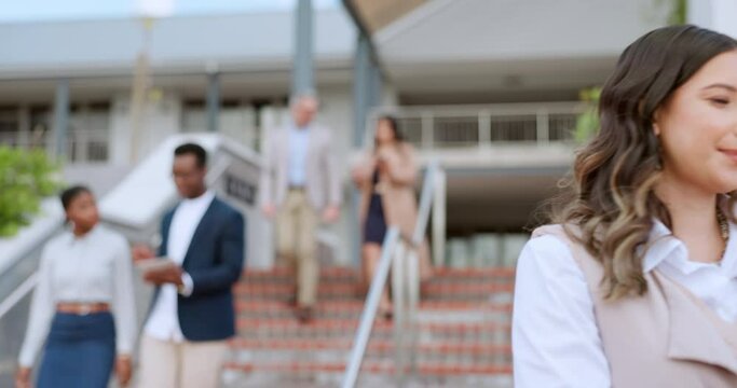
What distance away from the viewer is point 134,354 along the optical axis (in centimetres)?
759

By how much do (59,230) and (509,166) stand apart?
9615mm

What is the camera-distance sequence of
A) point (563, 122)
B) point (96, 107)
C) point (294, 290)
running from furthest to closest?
point (96, 107), point (563, 122), point (294, 290)

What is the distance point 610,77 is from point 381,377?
6001 mm

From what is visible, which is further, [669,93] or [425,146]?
[425,146]

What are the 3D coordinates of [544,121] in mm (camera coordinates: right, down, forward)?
(3217, -1332, 20047)

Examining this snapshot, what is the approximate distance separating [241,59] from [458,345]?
553 inches

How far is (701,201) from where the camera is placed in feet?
5.57

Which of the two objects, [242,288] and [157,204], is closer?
[157,204]

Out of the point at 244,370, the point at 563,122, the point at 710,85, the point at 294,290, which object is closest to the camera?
the point at 710,85

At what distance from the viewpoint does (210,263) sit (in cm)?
484

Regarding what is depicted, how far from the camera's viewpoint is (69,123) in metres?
24.1

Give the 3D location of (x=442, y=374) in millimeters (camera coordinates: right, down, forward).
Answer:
(514, 1248, 7570)

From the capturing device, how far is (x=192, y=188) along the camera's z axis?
194 inches

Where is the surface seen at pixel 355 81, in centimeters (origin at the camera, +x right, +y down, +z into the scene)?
(-19, -168, 1638)

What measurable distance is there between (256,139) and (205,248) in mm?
18263

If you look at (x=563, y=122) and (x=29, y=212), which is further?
(x=563, y=122)

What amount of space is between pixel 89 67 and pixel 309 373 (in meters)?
15.4

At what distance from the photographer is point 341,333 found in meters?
8.49

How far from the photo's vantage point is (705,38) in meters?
1.66

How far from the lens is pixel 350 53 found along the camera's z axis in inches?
799

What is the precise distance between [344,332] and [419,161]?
7947 mm

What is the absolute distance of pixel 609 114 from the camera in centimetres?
171
